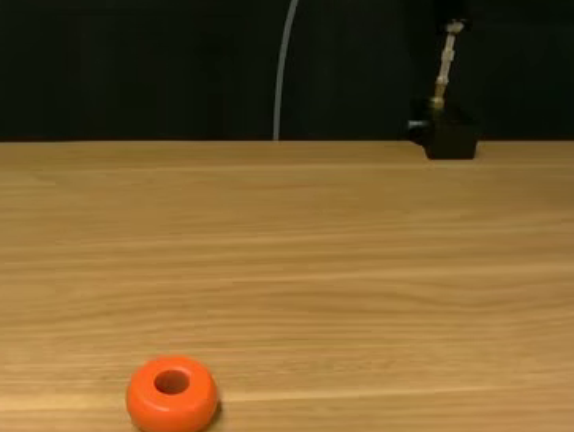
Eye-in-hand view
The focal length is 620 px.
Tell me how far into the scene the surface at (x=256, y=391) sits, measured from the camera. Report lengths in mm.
312 mm
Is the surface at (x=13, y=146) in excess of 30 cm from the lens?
Yes
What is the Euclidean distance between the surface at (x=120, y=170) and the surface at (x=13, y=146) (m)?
0.121 m
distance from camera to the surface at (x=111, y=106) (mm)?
674 mm
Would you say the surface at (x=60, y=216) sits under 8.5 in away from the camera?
No
